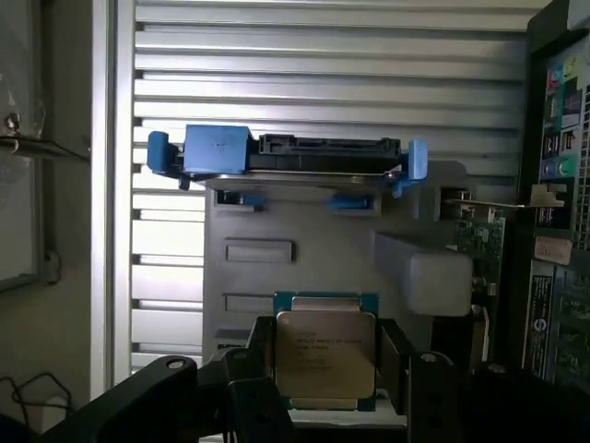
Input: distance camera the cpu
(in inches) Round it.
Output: 5in.
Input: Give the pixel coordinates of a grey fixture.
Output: <351, 227>
